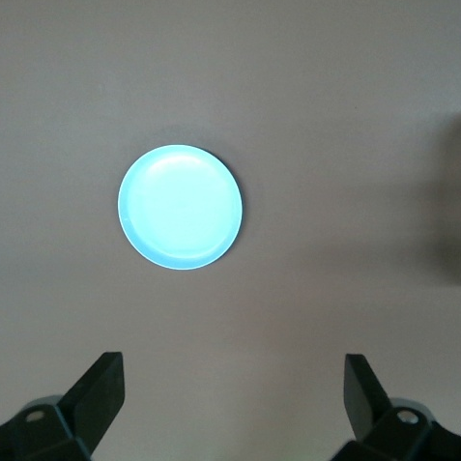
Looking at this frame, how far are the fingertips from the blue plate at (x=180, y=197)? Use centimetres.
42.3
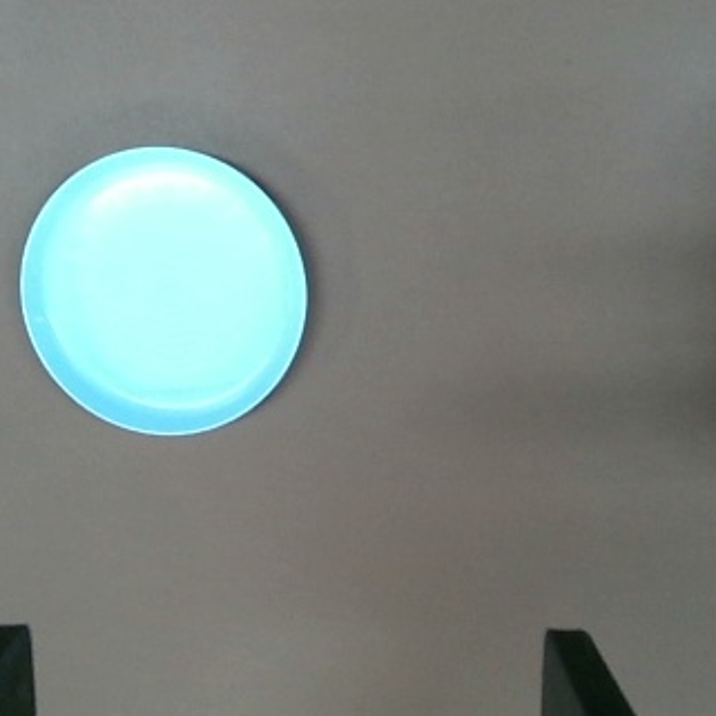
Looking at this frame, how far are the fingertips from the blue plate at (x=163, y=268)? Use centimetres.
42.3
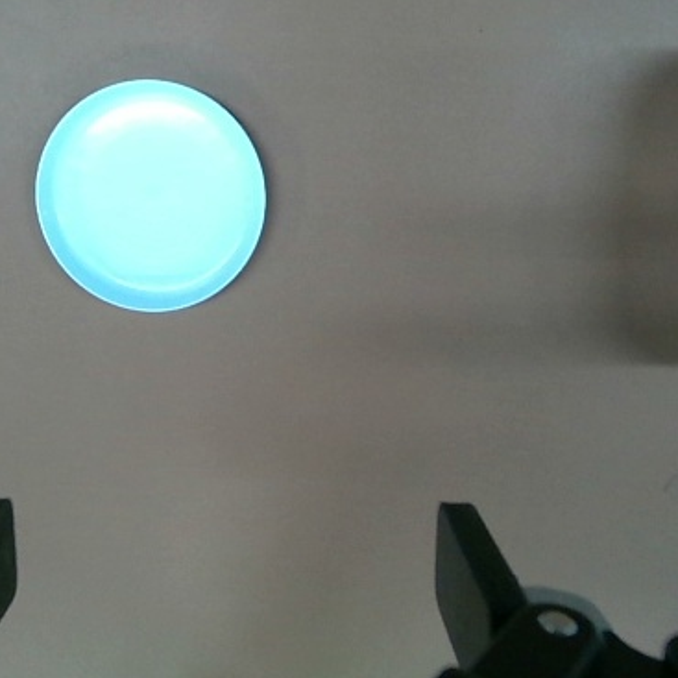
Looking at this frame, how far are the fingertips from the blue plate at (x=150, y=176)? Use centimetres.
44.6
